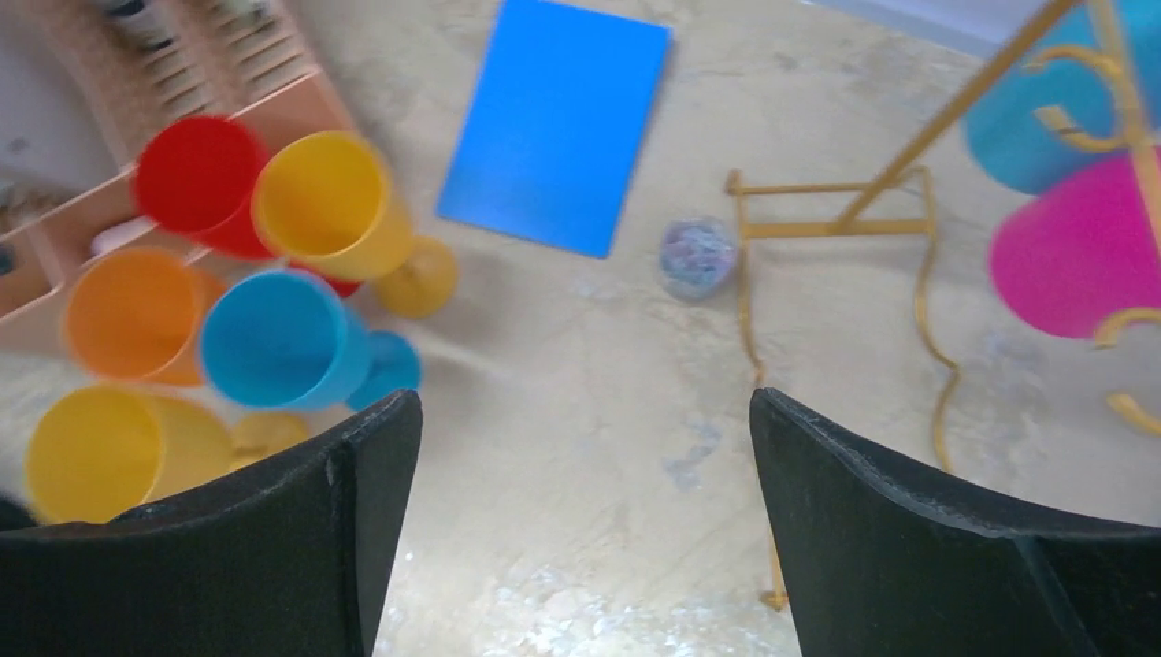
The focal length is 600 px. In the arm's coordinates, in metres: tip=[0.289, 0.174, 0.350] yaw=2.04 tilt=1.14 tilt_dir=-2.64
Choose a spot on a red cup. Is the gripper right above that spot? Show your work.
Red cup: at (203, 160)
Where the gripper would land: (614, 457)
Gap right in the picture ≈ -0.270 m
Gap up in the picture ≈ 0.188 m
Picture right, in the arm's axes = (cos(yaw), sin(yaw)) = (cos(2.04), sin(2.04)) = (-0.452, 0.892)
Picture up, in the arm's axes = (-sin(yaw), cos(yaw)) = (-0.892, -0.452)
Move = gap right * picture right + gap up * picture up = -0.270 * (-0.452, 0.892) + 0.188 * (-0.892, -0.452) = (-0.046, -0.326) m
Goal = tip + move = (0.289, 0.174) + (-0.046, -0.326) = (0.243, -0.152) m
Length of the move = sqrt((-0.046)^2 + (-0.326)^2) = 0.329 m
Lined up (within 0.02 m)? 0.329 >= 0.02, so no
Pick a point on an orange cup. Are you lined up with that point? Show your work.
Orange cup: at (143, 297)
Where the gripper would land: (614, 457)
Gap right in the picture ≈ -0.303 m
Gap up in the picture ≈ 0.095 m
Picture right, in the arm's axes = (cos(yaw), sin(yaw)) = (cos(2.04), sin(2.04)) = (-0.452, 0.892)
Picture up, in the arm's axes = (-sin(yaw), cos(yaw)) = (-0.892, -0.452)
Move = gap right * picture right + gap up * picture up = -0.303 * (-0.452, 0.892) + 0.095 * (-0.892, -0.452) = (0.052, -0.313) m
Goal = tip + move = (0.289, 0.174) + (0.052, -0.313) = (0.341, -0.139) m
Length of the move = sqrt(0.052^2 + (-0.313)^2) = 0.317 m
Lined up (within 0.02 m)? 0.317 >= 0.02, so no
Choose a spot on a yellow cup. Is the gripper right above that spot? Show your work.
Yellow cup: at (126, 445)
Where the gripper would land: (614, 457)
Gap right in the picture ≈ -0.309 m
Gap up in the picture ≈ 0.002 m
Picture right, in the arm's axes = (cos(yaw), sin(yaw)) = (cos(2.04), sin(2.04)) = (-0.452, 0.892)
Picture up, in the arm's axes = (-sin(yaw), cos(yaw)) = (-0.892, -0.452)
Move = gap right * picture right + gap up * picture up = -0.309 * (-0.452, 0.892) + 0.002 * (-0.892, -0.452) = (0.138, -0.277) m
Goal = tip + move = (0.289, 0.174) + (0.138, -0.277) = (0.427, -0.103) m
Length of the move = sqrt(0.138^2 + (-0.277)^2) = 0.309 m
Lined up (within 0.02 m)? 0.309 >= 0.02, so no
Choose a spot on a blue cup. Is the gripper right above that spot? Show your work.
Blue cup: at (284, 336)
Where the gripper would land: (614, 457)
Gap right in the picture ≈ -0.217 m
Gap up in the picture ≈ 0.074 m
Picture right, in the arm's axes = (cos(yaw), sin(yaw)) = (cos(2.04), sin(2.04)) = (-0.452, 0.892)
Picture up, in the arm's axes = (-sin(yaw), cos(yaw)) = (-0.892, -0.452)
Move = gap right * picture right + gap up * picture up = -0.217 * (-0.452, 0.892) + 0.074 * (-0.892, -0.452) = (0.032, -0.227) m
Goal = tip + move = (0.289, 0.174) + (0.032, -0.227) = (0.321, -0.053) m
Length of the move = sqrt(0.032^2 + (-0.227)^2) = 0.229 m
Lined up (within 0.02 m)? 0.229 >= 0.02, so no
